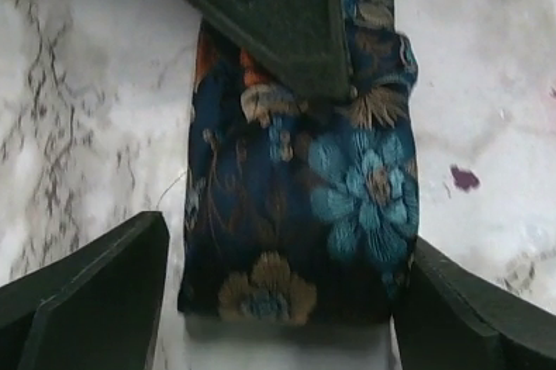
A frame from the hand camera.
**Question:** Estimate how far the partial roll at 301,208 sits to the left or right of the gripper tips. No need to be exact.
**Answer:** Right: 1 cm.

